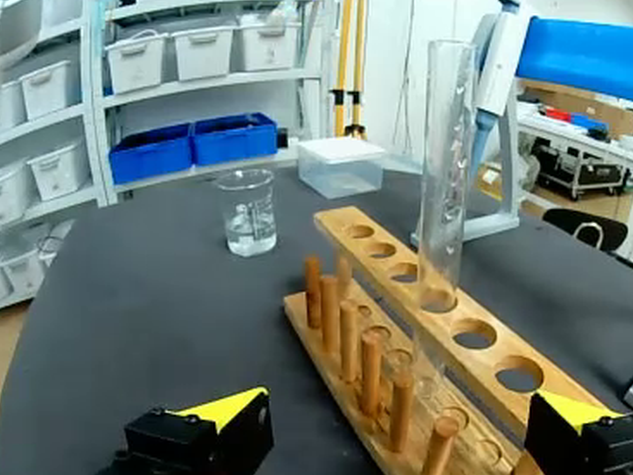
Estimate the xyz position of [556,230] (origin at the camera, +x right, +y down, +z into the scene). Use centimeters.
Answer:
(33.2, -1.5, 43.1)

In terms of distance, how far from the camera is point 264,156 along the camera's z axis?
1782 millimetres

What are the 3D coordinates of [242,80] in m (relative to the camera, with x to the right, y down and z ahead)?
(-0.383, -0.740, 1.607)

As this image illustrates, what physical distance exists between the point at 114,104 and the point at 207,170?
1.942 feet

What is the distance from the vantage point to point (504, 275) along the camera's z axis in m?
0.34

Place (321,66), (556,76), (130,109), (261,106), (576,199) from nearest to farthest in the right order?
(556,76), (321,66), (130,109), (261,106), (576,199)

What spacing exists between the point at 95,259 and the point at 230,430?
441 mm

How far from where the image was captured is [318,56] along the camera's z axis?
1.99 metres

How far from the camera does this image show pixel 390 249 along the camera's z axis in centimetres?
23.3

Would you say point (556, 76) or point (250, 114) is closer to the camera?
point (556, 76)

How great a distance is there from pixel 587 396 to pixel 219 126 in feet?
7.26

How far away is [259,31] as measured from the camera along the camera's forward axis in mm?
1501

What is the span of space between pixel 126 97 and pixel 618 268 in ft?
5.98

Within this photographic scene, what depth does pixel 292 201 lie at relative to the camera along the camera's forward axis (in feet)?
1.83

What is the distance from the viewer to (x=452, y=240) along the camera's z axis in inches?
6.08

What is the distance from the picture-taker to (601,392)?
18.6cm

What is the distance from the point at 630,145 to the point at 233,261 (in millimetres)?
1829

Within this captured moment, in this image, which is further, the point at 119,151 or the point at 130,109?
the point at 130,109

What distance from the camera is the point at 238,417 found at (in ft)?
0.31

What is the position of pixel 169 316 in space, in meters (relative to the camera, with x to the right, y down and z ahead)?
(-0.141, 0.070, 0.319)

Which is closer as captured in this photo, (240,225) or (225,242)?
(240,225)

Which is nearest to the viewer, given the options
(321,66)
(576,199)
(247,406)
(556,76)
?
(247,406)

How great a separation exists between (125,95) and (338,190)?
1.42 metres
